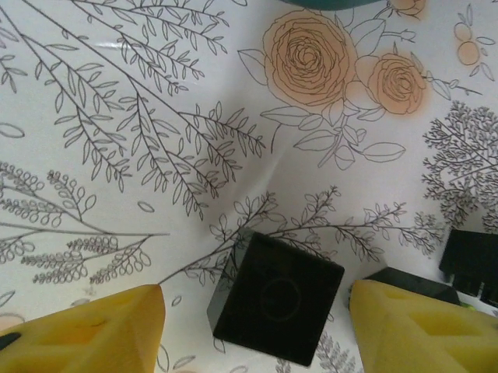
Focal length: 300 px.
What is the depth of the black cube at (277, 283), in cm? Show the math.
Real size ~ 3.1 cm
Edges: (254, 349), (291, 246)
Apparent size = sqrt((291 - 254)**2 + (349 - 246)**2) = 109 px
Depth = focal length * real size / apparent size = 300 * 3.1 / 109 = 8.5 cm
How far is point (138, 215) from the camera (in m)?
0.102
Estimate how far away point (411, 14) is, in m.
0.132
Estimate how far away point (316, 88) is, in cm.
12.0
